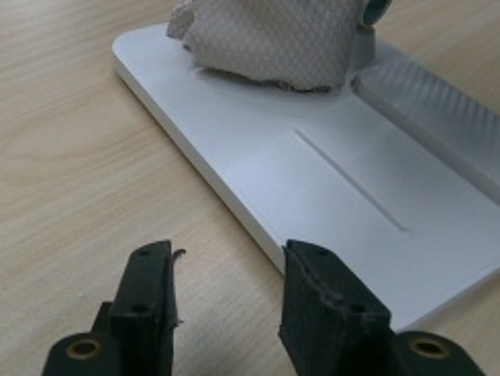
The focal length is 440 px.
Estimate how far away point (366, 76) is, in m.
0.182
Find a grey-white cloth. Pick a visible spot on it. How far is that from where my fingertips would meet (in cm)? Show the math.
Where the fingertips would meet: at (231, 275), depth ≈ 11.4 cm
Grey-white cloth: at (278, 41), depth ≈ 16.5 cm
Forward = object depth - fingertip depth = 16.5 - 11.4 = 5.1 cm
Right of the fingertips ≈ 2.2 cm
Down from the fingertips ≈ -8.4 cm
Straight-line distance = sqrt(forward^2 + right^2 + down^2) = sqrt(5.1^2 + 2.2^2 + (-8.4)^2) = 10.1 cm
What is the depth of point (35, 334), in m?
0.121
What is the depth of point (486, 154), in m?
0.156
